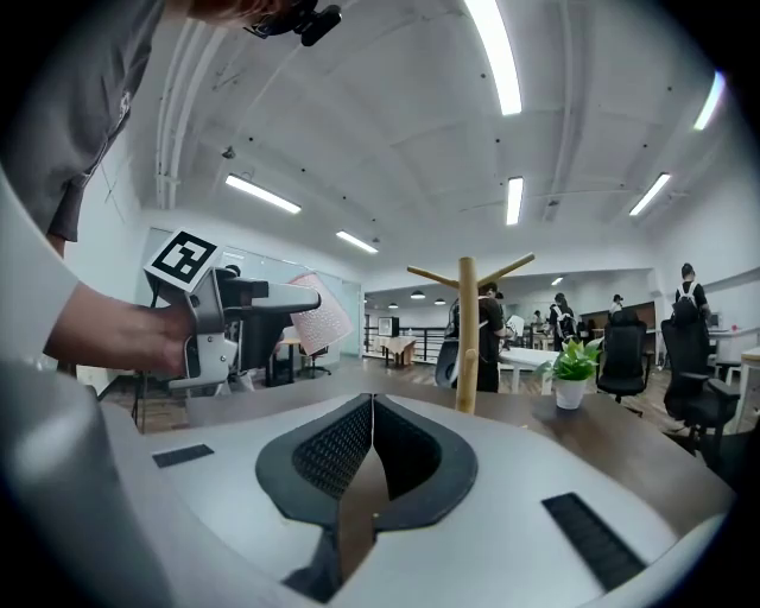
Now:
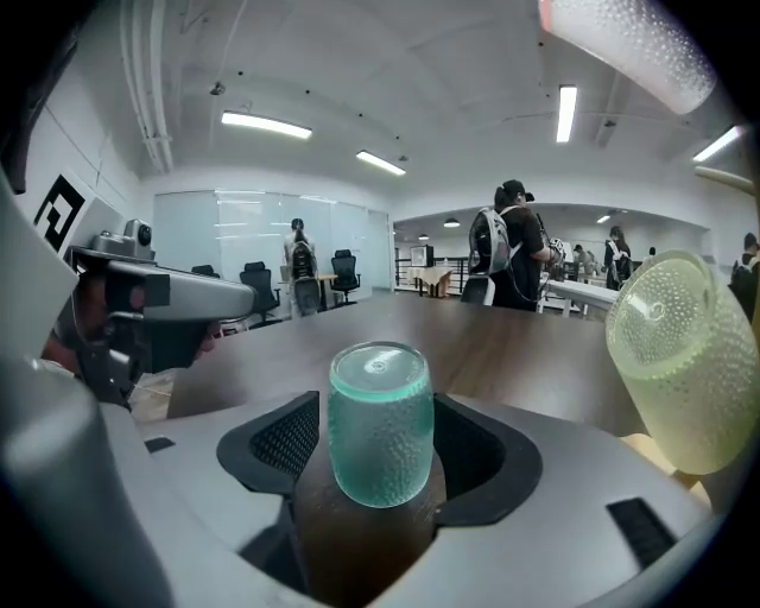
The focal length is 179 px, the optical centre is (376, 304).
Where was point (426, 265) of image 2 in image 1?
[392, 335]
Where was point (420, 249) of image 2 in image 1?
[387, 320]
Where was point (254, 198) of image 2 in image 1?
[239, 254]
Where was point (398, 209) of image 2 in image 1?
[370, 281]
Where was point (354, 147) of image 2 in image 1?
[335, 226]
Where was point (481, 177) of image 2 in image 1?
[444, 254]
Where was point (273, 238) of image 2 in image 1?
hidden
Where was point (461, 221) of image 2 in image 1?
[426, 294]
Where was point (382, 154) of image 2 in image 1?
[359, 235]
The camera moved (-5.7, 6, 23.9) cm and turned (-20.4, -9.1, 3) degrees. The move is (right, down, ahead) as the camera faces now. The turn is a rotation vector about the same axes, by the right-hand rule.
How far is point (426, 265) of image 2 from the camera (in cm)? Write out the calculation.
Match in image 1: (392, 335)
Lens distortion: small
With the camera's turn undone = (392, 335) rotated by (20.4, 9.1, -3) degrees = (422, 269)
Disparity in x = 422 - 426 = -4 px, too small to triangulate
Estimated depth: about 367.3 cm
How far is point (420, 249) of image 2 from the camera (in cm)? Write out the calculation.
Match in image 1: (387, 320)
Lens distortion: small
With the camera's turn undone = (387, 320) rotated by (20.4, 9.1, -3) degrees = (416, 253)
Disparity in x = 416 - 420 = -4 px, too small to triangulate
Estimated depth: about 371.1 cm
